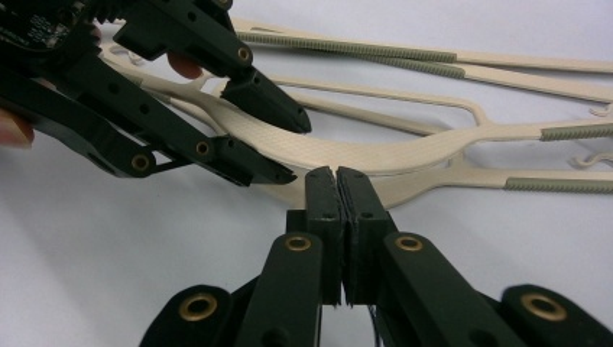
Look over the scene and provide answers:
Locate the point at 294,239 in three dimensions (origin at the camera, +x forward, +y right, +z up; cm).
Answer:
(7.0, -0.3, -1.5)

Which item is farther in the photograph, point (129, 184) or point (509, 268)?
point (129, 184)

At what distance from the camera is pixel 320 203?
0.083m

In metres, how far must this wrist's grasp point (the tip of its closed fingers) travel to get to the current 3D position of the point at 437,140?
0.054

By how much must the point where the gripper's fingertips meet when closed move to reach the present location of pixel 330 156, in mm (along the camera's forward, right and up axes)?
(4, 0, 13)

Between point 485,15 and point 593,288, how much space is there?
19.3 centimetres

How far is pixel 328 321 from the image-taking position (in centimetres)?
13.7

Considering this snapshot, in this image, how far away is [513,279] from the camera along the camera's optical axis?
0.145 metres

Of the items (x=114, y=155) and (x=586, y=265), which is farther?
(x=586, y=265)

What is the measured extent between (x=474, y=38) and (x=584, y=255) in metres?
0.153

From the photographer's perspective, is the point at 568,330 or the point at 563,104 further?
the point at 563,104

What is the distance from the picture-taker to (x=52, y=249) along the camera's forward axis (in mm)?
153

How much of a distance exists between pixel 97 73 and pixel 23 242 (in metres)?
0.120

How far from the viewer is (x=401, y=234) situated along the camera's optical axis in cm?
7.2

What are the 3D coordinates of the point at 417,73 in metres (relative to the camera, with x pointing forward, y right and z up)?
(0.207, 0.073, 0.066)

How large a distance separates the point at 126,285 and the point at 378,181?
0.434 feet

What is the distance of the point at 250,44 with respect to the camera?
0.727ft

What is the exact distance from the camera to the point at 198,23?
116 millimetres

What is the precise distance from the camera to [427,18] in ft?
0.760

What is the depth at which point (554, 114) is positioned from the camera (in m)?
0.189

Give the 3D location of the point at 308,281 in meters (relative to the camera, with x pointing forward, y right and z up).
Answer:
(0.057, 0.000, -0.020)

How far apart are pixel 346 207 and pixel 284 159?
41mm

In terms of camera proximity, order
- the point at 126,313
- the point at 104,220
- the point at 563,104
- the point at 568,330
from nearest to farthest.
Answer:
the point at 568,330 < the point at 126,313 < the point at 104,220 < the point at 563,104

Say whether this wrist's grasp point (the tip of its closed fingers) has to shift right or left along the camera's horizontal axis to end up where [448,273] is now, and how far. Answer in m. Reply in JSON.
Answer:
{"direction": "right", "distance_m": 0.018}

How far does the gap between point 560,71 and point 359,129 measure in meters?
0.146

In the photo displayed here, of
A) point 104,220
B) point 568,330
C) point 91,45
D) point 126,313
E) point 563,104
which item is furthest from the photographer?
point 563,104

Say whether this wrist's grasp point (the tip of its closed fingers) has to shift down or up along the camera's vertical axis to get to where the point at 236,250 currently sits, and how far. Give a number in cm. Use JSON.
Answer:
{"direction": "down", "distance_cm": 3.1}
